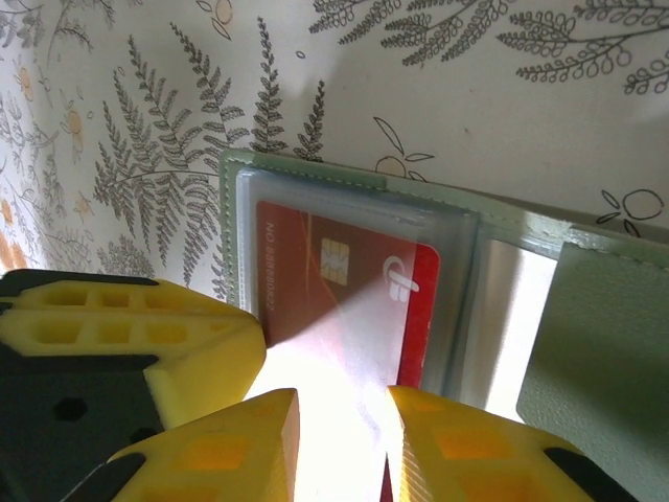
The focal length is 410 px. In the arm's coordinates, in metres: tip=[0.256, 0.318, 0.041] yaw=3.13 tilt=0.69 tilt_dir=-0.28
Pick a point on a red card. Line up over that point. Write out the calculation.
Red card: pixel (347, 292)
Going straight down, the gripper lands at: (376, 379)
Gap right in the picture: about -0.007 m
Gap up in the picture: about 0.022 m
Picture right, in the arm's axes = (cos(yaw), sin(yaw)) = (cos(3.13), sin(3.13)) = (-1.000, 0.012)
Picture up, in the arm's axes = (-sin(yaw), cos(yaw)) = (-0.012, -1.000)
Move = gap right * picture right + gap up * picture up = -0.007 * (-1.000, 0.012) + 0.022 * (-0.012, -1.000) = (0.007, -0.022) m
Goal = tip + move = (0.256, 0.318) + (0.007, -0.022) = (0.263, 0.296) m
Length of the move = sqrt(0.007^2 + (-0.022)^2) = 0.023 m
Lined up to begin with (within 0.02 m)? 0.023 >= 0.02, so no
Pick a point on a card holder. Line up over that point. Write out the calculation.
Card holder: pixel (593, 391)
Going straight down, the gripper lands at: (376, 379)
Gap right in the picture: about 0.046 m
Gap up in the picture: about 0.012 m, after correcting for the viewing angle (in raw pixels, the point is below the landing spot)
Picture right, in the arm's axes = (cos(yaw), sin(yaw)) = (cos(3.13), sin(3.13)) = (-1.000, 0.012)
Picture up, in the arm's axes = (-sin(yaw), cos(yaw)) = (-0.012, -1.000)
Move = gap right * picture right + gap up * picture up = 0.046 * (-1.000, 0.012) + 0.012 * (-0.012, -1.000) = (-0.046, -0.011) m
Goal = tip + move = (0.256, 0.318) + (-0.046, -0.011) = (0.210, 0.307) m
Length of the move = sqrt((-0.046)^2 + (-0.011)^2) = 0.047 m
Lined up to begin with (within 0.02 m)? 0.047 >= 0.02, so no
